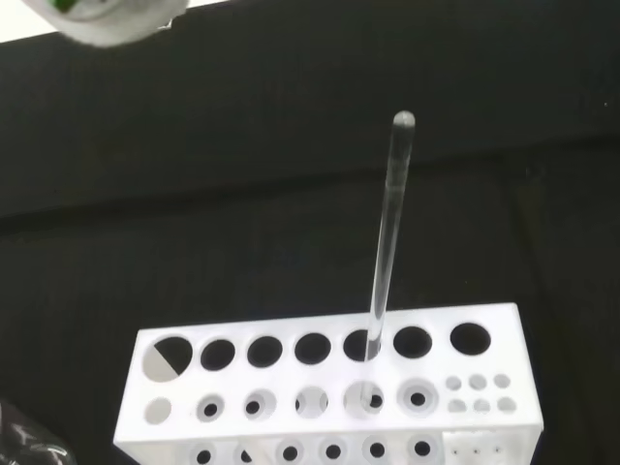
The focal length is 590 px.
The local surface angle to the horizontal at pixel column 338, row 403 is 5 deg.
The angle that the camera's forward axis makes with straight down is 39 deg.
